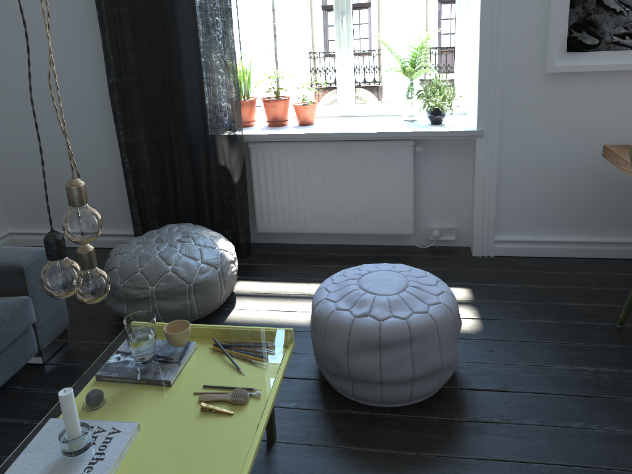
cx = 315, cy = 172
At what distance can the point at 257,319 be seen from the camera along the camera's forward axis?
269 cm

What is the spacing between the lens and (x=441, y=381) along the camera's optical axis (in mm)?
2044

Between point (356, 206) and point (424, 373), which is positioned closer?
point (424, 373)

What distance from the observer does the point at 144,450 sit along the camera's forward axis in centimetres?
1014

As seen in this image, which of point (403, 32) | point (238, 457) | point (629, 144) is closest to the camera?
point (629, 144)

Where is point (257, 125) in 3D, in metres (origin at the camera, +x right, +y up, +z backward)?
(-0.38, 0.30, -3.51)

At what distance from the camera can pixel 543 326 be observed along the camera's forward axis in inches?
98.4

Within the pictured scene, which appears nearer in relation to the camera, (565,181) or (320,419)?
(320,419)

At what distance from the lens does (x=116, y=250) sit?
2.79 metres

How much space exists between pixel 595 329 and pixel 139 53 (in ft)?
9.00

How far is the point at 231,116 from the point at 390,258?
49.9 inches

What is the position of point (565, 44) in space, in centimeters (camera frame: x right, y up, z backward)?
(131, 68, -287)

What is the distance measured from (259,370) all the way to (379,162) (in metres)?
8.54

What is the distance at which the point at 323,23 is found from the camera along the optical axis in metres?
3.52

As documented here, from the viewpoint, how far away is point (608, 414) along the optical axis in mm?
1946

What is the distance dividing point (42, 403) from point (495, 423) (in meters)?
1.74

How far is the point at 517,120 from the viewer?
3.02m

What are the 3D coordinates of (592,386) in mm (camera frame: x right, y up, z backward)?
(1066, -823, -2092)

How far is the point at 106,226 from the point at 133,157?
2.05 feet

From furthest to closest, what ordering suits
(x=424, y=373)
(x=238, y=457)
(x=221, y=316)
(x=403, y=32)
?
(x=238, y=457) > (x=403, y=32) > (x=221, y=316) > (x=424, y=373)

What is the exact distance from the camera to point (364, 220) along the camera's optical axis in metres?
3.35

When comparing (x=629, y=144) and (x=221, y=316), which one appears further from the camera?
(x=629, y=144)

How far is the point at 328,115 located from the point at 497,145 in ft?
3.78
